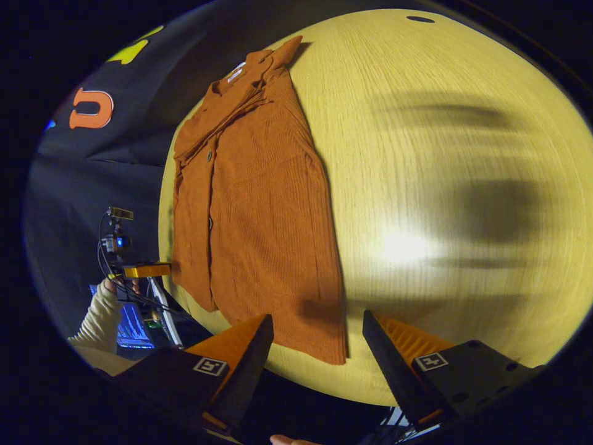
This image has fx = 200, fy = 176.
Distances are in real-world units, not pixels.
Please estimate how far the spot at <307, 153> lies from the spot at <244, 84>. Tell me briefly. Best guess: 26.9 cm.
I'd like the distance from the camera to the spot at <244, 84>. Tell me briefly. Around 27.7 cm.
Distance between the spot at <444, 274> and the spot at <186, 249> please
Tell me briefly. ~43.6 cm
Looking at this photo, is the spot at <307, 153> farther from the camera than the spot at <186, 249>? no
Estimate the camera's range to the spot at <288, 78>. Tell me briefly. About 21.2 cm from the camera.
Does the spot at <359, 262> appear closer to the camera than the spot at <272, 143> in this picture? yes
What's the range from the camera to the spot at <444, 274>? Answer in a sentence. Its depth is about 9.9 cm.
